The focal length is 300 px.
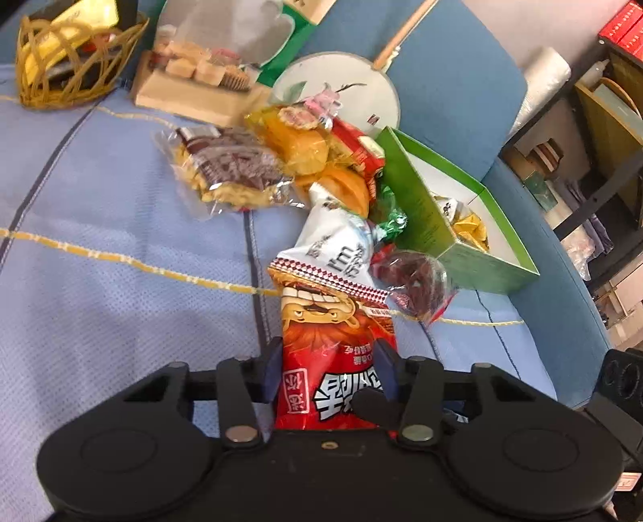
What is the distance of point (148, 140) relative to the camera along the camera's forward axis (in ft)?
0.616

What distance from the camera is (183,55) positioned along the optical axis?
187 mm

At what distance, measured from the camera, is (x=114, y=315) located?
0.112 m

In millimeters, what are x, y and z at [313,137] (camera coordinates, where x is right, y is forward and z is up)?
(-15, 237, 120)

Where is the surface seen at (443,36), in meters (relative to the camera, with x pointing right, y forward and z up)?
(0.167, 0.311, 0.357)

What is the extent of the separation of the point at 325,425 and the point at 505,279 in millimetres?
367

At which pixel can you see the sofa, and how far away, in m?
(100, 281), 0.115 m

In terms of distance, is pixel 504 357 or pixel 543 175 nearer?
pixel 504 357

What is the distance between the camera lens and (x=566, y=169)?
0.729 meters

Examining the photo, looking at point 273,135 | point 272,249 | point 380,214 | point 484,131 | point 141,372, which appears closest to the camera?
point 141,372

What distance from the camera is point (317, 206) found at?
23.0 centimetres

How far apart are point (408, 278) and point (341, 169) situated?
0.119 metres

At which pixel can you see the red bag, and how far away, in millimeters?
[333, 353], 136 millimeters

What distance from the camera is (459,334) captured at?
289 mm

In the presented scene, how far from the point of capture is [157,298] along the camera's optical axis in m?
0.134

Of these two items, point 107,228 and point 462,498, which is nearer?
point 462,498

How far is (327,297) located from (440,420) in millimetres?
104

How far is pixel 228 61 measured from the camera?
21.0 centimetres

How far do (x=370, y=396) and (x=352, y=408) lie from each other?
1.0 centimetres
